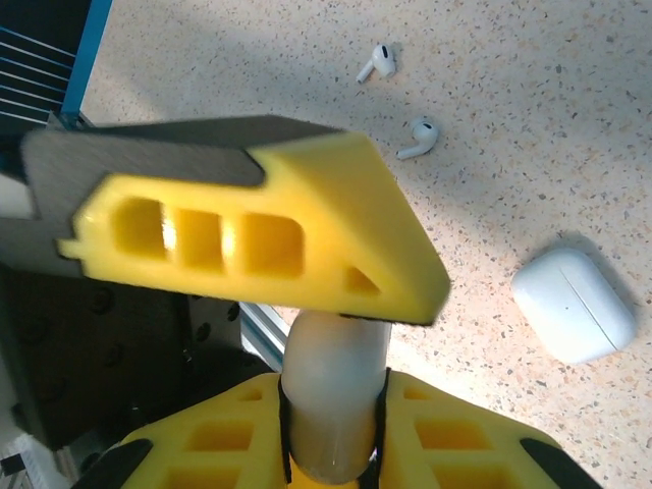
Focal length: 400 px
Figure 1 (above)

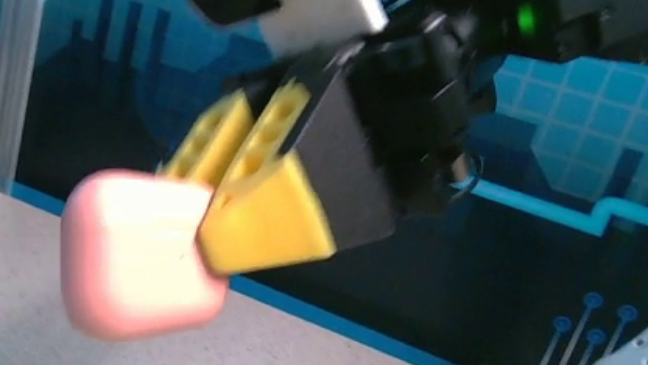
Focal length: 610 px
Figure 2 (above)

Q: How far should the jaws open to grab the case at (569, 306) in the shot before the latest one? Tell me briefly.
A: Around 4.3cm, I'd say.
